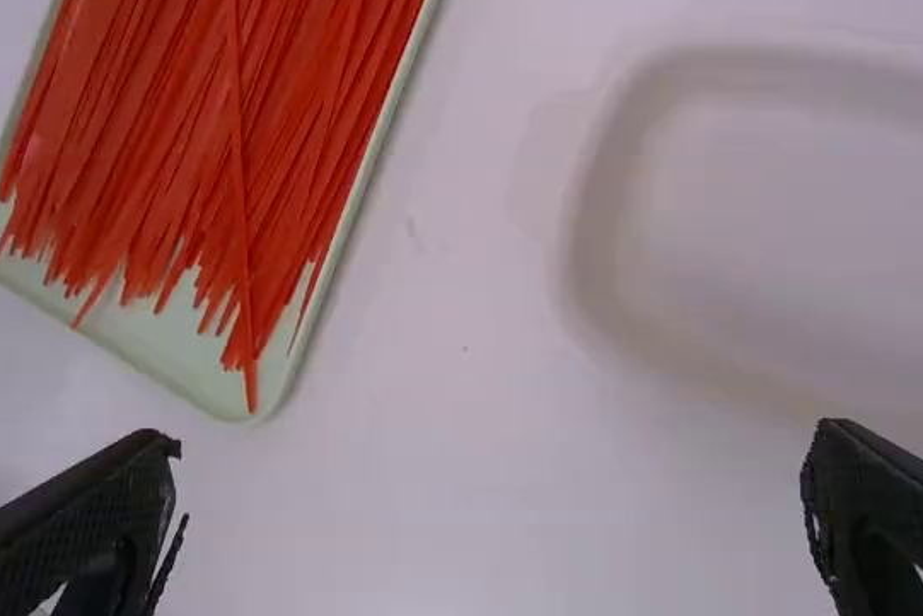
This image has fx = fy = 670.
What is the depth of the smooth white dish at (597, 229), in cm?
25.8
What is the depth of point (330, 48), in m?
0.350
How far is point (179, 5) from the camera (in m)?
0.385
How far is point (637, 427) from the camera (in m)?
0.284
